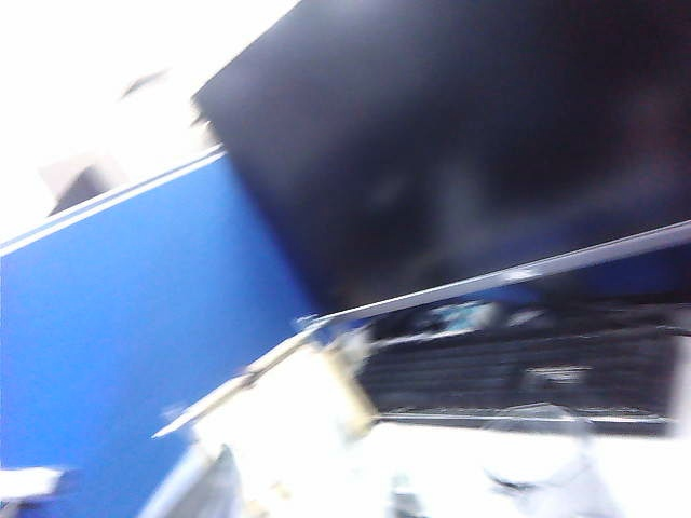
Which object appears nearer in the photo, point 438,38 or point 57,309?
point 438,38

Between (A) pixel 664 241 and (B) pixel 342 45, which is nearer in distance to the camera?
(A) pixel 664 241

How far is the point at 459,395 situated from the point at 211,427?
31.1 centimetres

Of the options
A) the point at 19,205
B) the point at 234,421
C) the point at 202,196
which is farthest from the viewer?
the point at 19,205

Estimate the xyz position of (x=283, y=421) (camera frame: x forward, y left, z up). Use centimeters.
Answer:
(63.5, 8.8, -21.2)

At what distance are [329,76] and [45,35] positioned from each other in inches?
46.19

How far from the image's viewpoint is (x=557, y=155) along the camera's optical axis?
1.506ft

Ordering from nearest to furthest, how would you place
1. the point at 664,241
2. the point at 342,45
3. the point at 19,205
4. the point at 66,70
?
the point at 664,241, the point at 342,45, the point at 19,205, the point at 66,70

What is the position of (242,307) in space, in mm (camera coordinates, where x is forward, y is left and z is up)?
(913, 203, -92)

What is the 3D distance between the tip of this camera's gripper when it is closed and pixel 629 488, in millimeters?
411

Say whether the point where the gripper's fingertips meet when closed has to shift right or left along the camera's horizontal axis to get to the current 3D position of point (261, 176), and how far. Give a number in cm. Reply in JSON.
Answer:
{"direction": "left", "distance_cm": 10.8}

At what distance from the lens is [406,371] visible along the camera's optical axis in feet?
2.229

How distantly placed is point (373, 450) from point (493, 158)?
0.384 m

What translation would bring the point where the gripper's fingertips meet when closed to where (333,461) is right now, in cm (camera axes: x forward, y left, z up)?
(53.5, 1.5, -22.4)

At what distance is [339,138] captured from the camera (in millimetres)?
558

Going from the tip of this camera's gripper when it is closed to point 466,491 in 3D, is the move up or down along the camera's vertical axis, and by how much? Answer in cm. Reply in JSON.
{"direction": "down", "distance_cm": 19.2}

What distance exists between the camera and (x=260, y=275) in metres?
0.953

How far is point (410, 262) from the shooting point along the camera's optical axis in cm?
59.1

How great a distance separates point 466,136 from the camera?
489mm

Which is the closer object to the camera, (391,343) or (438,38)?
(438,38)

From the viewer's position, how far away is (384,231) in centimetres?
58.8

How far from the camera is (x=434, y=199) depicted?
0.537 m

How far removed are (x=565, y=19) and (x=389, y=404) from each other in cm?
46.8

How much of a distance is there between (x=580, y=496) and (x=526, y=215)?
0.266 metres

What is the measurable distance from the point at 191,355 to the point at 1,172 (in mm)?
776

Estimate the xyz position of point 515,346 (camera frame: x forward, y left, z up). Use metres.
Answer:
(0.590, -0.196, -0.108)

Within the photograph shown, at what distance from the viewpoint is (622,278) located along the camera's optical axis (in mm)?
607
